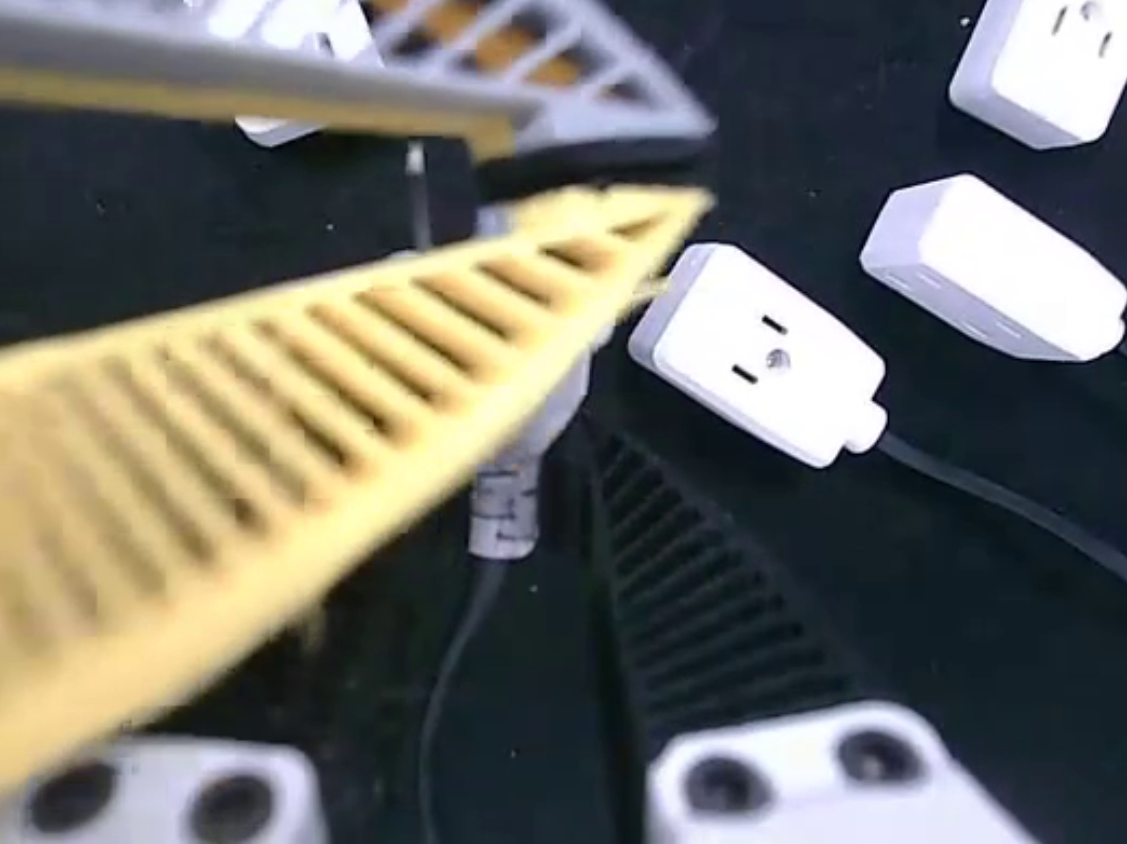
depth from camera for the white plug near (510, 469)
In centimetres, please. That's 12.0 cm.
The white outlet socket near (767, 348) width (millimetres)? Around 29 mm across.
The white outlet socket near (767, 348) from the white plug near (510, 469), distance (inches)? It comes to 3.7 in.
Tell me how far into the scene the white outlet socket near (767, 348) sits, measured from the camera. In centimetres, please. I'd say 20.1 cm.
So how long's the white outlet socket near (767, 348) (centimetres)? Estimated 5.6 cm.
